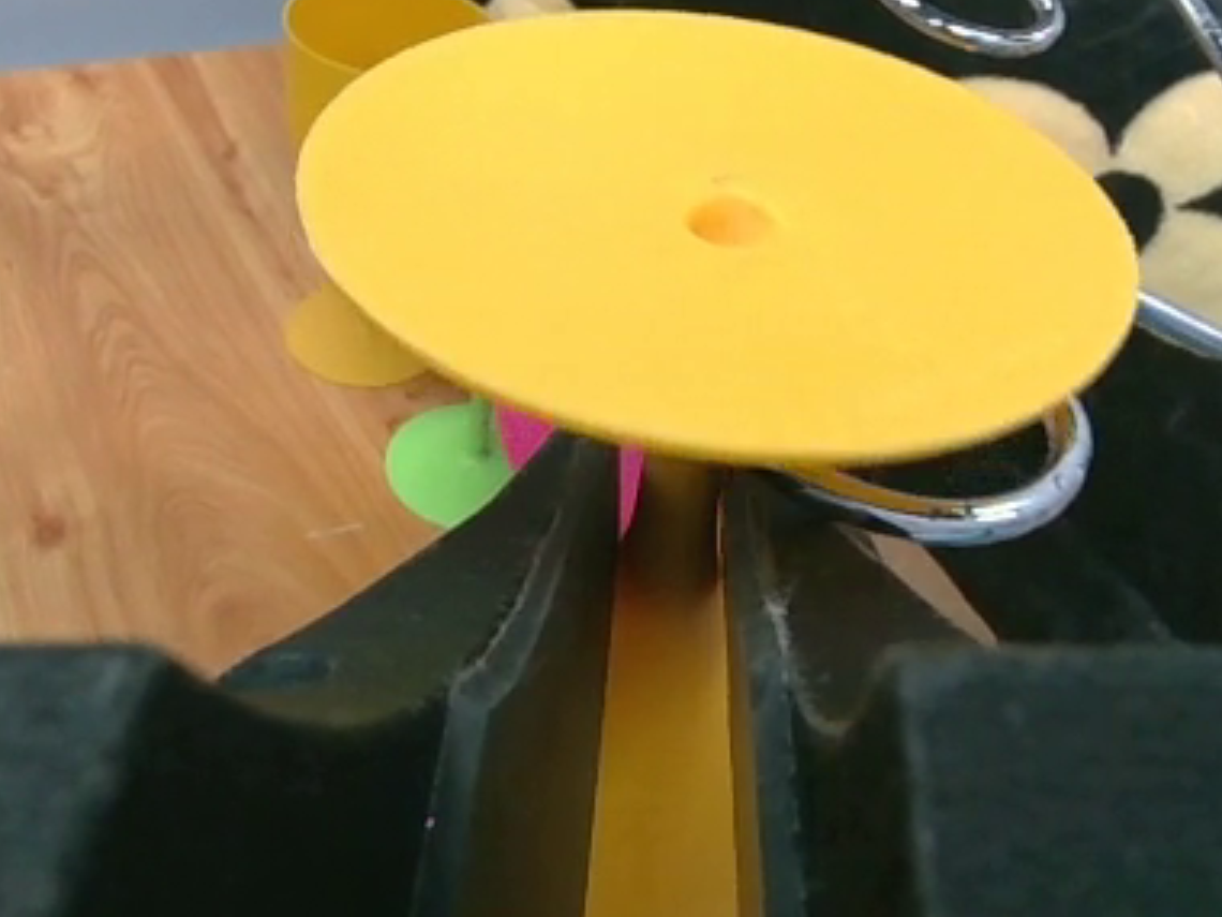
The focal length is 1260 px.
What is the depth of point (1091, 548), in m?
0.377
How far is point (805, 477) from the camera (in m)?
0.115
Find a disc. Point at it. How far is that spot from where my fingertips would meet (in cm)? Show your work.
Where the fingertips would meet: pixel (669, 440), depth ≈ 14.9 cm
Disc: pixel (709, 236), depth ≈ 11.5 cm
Ahead = object depth - fingertip depth = 11.5 - 14.9 = -3.4 cm
Right of the fingertips ≈ 0.5 cm
Down from the fingertips ≈ -2.3 cm
Total distance = √(ahead² + right² + down²) = √((-3.4)² + 0.5² + (-2.3)²) = 4.1 cm
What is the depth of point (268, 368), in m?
0.563
